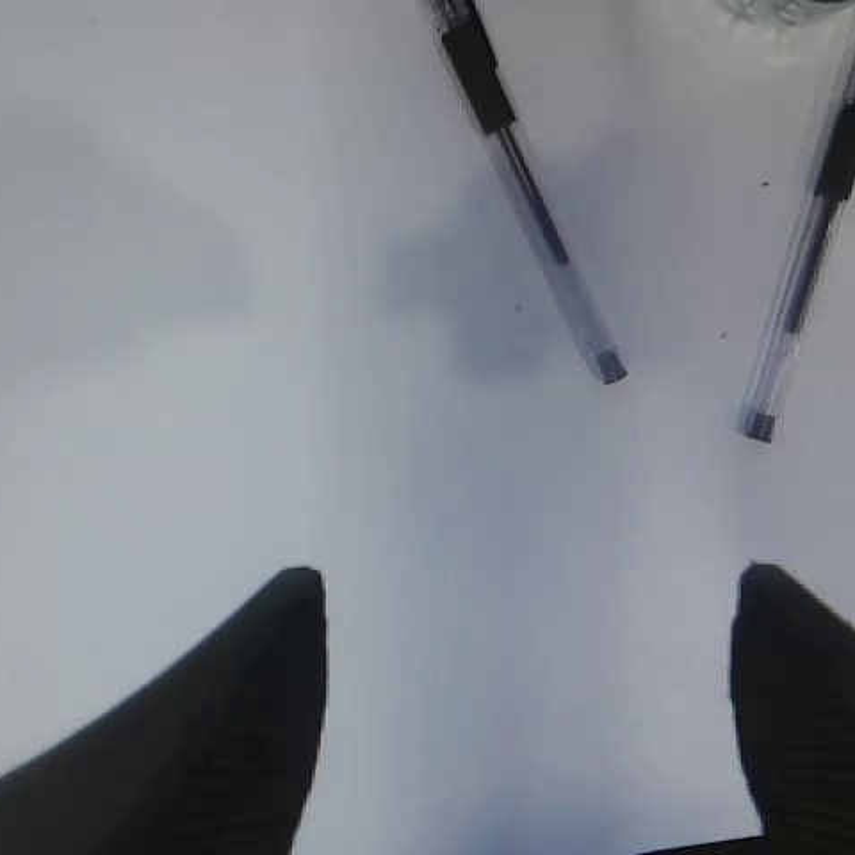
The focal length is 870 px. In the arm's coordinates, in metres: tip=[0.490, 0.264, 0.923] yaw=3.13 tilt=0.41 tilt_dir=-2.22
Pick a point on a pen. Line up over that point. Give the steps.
Pen: pixel (465, 40)
Spot straight below the gripper: (401, 482)
Error right in the picture ≈ 0.018 m
Error up in the picture ≈ 0.129 m
Picture right, in the arm's axes = (cos(yaw), sin(yaw)) = (cos(3.13), sin(3.13)) = (-1.000, 0.012)
Picture up, in the arm's axes = (-sin(yaw), cos(yaw)) = (-0.012, -1.000)
Move = error right * picture right + error up * picture up = 0.018 * (-1.000, 0.012) + 0.129 * (-0.012, -1.000) = (-0.020, -0.129) m
Goal = tip + move = (0.490, 0.264) + (-0.020, -0.129) = (0.470, 0.135) m
Length of the move = sqrt((-0.020)^2 + (-0.129)^2) = 0.131 m
Already lined up (within 0.02 m)? 0.131 >= 0.02, so no
